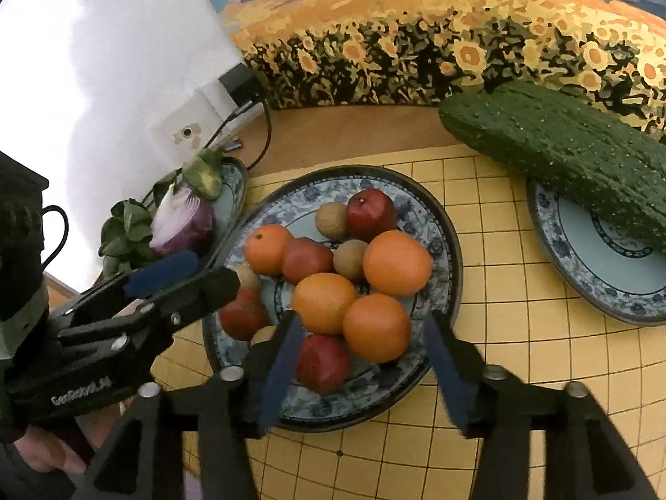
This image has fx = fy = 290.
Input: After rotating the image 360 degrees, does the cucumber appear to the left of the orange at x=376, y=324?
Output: No.
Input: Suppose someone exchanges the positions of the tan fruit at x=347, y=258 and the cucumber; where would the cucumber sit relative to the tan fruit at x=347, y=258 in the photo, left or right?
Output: Left.
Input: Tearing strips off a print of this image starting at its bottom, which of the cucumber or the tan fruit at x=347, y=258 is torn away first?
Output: The tan fruit.
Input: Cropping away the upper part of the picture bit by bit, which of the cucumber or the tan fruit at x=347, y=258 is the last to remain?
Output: The tan fruit.
